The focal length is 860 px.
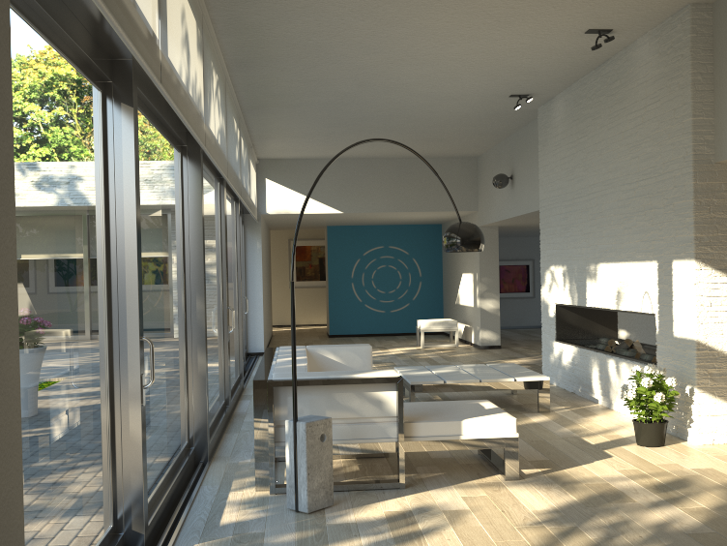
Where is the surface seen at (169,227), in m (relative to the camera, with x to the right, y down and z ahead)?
(-1.15, -0.27, 5.10)

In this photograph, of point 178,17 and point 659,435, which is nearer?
point 178,17

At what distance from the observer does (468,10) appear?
19.6 feet

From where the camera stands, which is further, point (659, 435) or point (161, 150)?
point (659, 435)

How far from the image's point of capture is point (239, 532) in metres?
4.12

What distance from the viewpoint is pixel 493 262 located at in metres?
13.6

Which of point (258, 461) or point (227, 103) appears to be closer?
point (258, 461)

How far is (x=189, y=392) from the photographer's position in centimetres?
568

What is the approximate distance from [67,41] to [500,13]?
369cm

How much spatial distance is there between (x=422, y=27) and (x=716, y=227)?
2.55 meters

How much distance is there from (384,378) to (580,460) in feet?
5.13

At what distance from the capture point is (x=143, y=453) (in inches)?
151

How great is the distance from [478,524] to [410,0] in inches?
135

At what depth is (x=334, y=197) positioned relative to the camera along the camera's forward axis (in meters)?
13.4

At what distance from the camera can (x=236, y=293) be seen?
9310 mm

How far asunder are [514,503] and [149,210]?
2.45 m

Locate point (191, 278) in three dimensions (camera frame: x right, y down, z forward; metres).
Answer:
(-1.14, 0.04, 5.68)

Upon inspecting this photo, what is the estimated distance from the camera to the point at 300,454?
4.44 m

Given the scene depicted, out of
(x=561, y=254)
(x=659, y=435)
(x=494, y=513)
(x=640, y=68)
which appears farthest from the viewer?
(x=561, y=254)

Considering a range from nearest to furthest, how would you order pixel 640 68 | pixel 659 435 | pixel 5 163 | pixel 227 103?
pixel 5 163, pixel 659 435, pixel 640 68, pixel 227 103

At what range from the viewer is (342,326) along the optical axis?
55.4 ft

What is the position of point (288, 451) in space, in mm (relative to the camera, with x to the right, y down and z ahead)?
(-393, 937, 4491)

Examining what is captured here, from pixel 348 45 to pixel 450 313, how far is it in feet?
32.4
